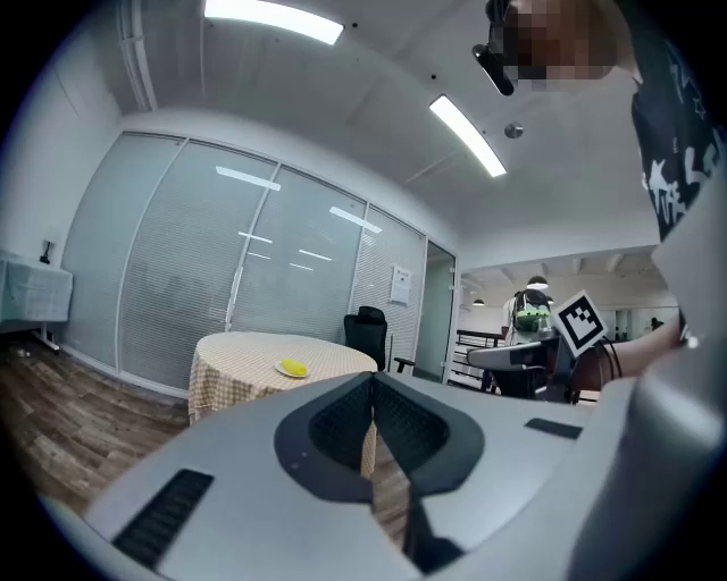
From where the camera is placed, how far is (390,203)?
214.0 cm

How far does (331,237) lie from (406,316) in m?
1.327

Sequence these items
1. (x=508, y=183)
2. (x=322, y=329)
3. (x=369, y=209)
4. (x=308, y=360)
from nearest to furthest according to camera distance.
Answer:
(x=308, y=360)
(x=322, y=329)
(x=369, y=209)
(x=508, y=183)

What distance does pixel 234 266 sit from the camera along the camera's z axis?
1.204m

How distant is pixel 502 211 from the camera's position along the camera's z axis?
2.497m

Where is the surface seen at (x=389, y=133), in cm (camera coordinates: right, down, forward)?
(31.8, -220.0, 188.8)

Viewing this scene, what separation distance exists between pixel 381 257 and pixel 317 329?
109.0 cm

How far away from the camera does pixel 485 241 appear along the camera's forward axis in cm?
276.4

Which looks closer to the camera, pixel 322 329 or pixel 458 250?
pixel 322 329

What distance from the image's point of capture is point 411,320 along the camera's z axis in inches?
87.74

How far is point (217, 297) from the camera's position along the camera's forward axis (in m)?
1.122

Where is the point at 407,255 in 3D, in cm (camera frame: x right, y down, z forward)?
(54.8, -46.2, 223.5)

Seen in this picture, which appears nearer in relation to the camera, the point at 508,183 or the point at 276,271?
the point at 276,271

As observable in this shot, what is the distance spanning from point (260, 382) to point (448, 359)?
2967mm

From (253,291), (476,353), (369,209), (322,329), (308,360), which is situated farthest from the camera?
(369,209)

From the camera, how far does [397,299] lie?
209.1 cm

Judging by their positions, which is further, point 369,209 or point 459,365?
point 459,365

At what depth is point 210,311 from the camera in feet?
3.565

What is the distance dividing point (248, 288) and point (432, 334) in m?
2.580

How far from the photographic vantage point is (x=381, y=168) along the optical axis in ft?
6.844

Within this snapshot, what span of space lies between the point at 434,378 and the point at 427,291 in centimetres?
152.7

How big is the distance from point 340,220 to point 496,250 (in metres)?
2.734

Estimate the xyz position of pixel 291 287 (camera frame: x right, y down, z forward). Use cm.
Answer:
(-67.1, -2.4, 146.3)
